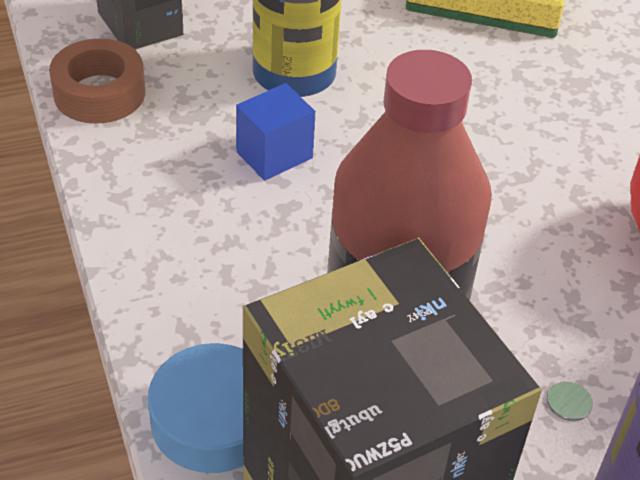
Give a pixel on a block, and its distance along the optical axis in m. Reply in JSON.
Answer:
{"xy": [275, 131], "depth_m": 0.599}

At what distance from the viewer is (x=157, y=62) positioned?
0.683 metres

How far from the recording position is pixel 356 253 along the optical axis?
1.443 ft

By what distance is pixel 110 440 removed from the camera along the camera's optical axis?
140.5cm

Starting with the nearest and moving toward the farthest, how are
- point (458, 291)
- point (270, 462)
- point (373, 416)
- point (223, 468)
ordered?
point (373, 416) < point (458, 291) < point (270, 462) < point (223, 468)

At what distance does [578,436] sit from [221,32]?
1.094ft

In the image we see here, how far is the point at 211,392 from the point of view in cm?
50.1

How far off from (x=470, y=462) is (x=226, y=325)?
0.193 m

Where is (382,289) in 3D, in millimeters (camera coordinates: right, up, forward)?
(22, -17, 401)

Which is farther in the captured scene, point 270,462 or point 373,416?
point 270,462

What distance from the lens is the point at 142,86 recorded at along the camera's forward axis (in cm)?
65.2

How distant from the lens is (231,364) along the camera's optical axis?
511 mm

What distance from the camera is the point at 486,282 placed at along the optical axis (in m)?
0.578

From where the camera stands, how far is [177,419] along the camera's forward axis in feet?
1.610

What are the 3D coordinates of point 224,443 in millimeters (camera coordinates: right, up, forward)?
(-40, -85, 484)

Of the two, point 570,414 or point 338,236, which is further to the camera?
point 570,414

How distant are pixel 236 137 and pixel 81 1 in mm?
167

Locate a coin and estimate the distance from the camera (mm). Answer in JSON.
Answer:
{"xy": [569, 401], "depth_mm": 529}

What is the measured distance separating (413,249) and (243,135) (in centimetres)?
22.3
